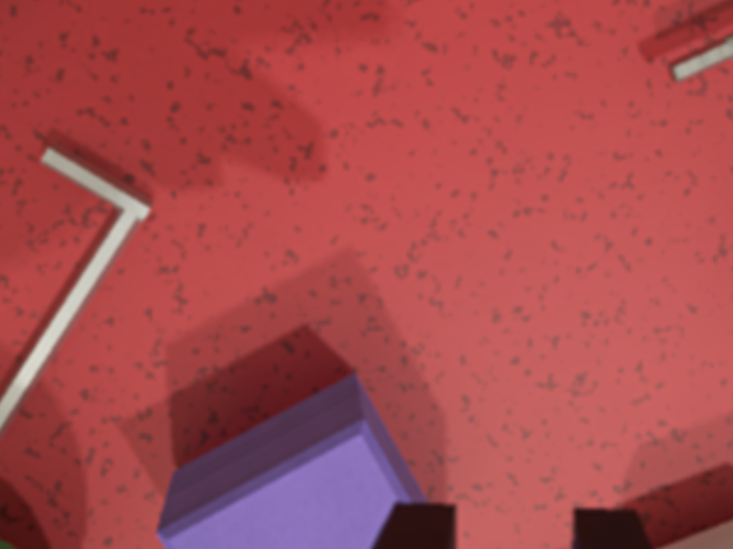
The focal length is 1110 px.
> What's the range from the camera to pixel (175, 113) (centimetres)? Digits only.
17.6
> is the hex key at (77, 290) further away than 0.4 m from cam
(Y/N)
N.
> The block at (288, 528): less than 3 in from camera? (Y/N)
N.
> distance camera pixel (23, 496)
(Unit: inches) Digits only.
7.4
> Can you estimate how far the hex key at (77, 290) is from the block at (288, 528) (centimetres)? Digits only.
4.9
